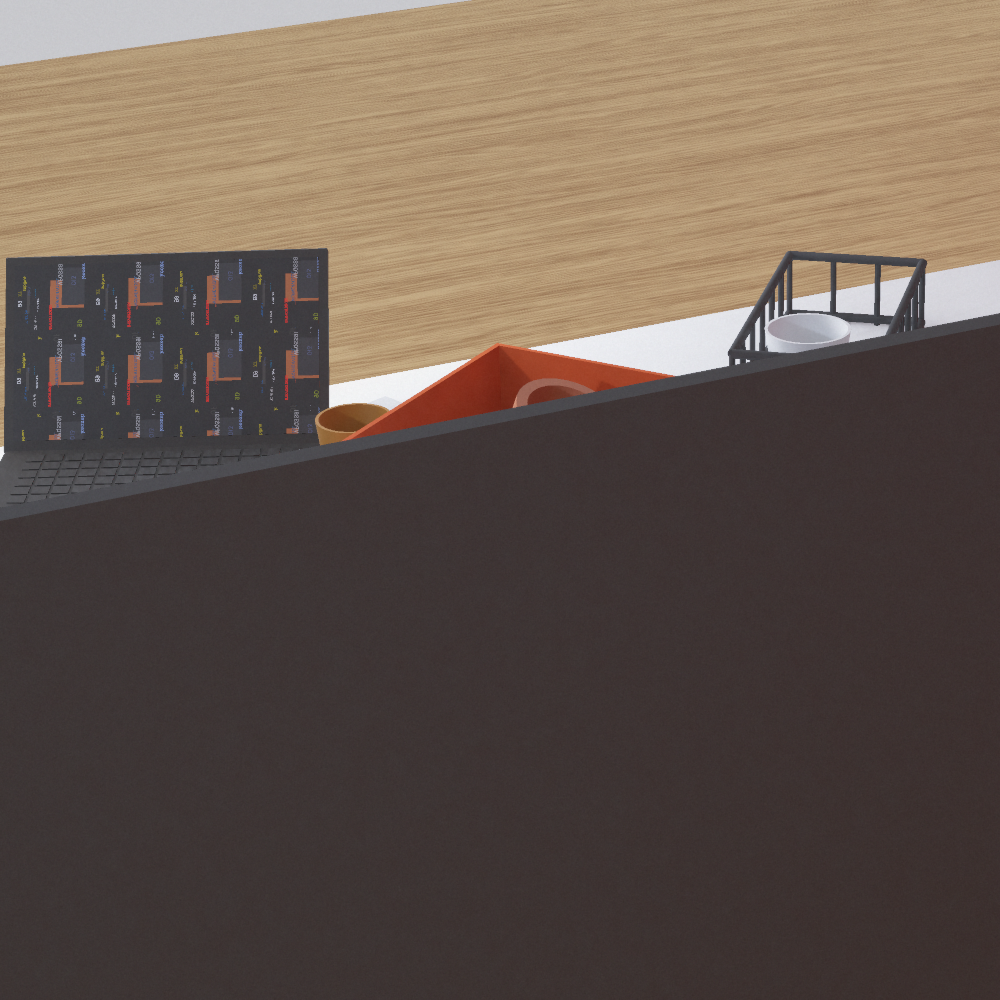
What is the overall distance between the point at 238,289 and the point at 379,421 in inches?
13.12

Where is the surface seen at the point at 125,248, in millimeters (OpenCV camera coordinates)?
(-756, -508, 5380)

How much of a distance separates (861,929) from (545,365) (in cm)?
64.7

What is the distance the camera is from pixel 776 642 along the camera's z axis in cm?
195.0

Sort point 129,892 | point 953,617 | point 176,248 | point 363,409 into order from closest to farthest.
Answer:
1. point 129,892
2. point 953,617
3. point 363,409
4. point 176,248

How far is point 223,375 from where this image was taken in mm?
2588

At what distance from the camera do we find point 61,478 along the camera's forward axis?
251.7 cm

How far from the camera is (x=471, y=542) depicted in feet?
5.965

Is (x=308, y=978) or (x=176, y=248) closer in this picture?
(x=308, y=978)

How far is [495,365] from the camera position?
8.179ft

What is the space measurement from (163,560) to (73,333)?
0.912 metres

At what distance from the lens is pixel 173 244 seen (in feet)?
17.685

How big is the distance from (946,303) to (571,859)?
1130 mm

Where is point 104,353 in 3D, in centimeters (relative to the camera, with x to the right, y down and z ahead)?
(-38.5, -14.3, 259.6)

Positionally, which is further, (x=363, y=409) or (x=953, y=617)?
(x=363, y=409)

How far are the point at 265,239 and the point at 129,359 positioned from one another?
2831 mm

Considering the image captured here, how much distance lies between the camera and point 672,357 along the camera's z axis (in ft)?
9.092

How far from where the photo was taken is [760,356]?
256.6 centimetres

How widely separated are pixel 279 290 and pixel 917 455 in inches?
33.85

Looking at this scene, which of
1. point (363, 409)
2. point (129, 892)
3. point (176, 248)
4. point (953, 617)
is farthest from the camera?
point (176, 248)

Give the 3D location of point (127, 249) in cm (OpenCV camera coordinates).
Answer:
(-75.1, -50.5, 537.4)

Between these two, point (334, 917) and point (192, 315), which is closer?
point (334, 917)

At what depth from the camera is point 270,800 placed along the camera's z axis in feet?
6.017
